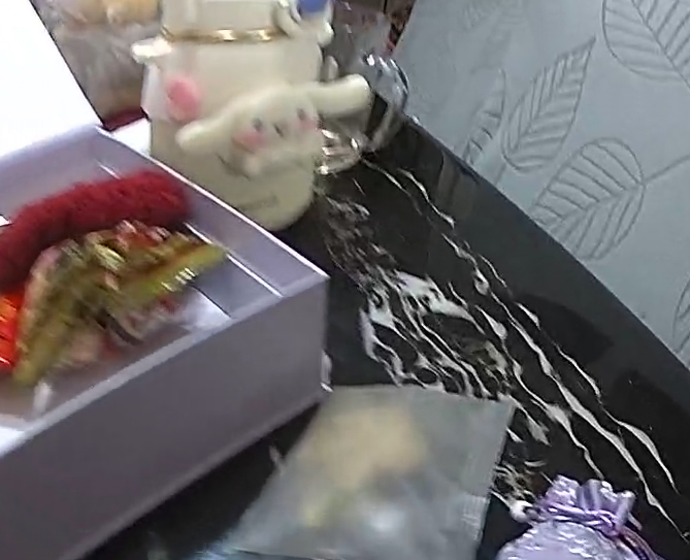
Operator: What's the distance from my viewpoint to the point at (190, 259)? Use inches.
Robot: 10.4 inches, roughly.
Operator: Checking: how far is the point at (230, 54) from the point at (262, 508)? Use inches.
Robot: Somewhere around 8.1 inches.
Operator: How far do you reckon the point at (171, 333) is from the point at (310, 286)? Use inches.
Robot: approx 3.5 inches
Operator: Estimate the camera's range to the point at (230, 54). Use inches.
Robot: Looks like 11.4 inches.
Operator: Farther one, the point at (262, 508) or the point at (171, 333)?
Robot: The farther one is the point at (171, 333).
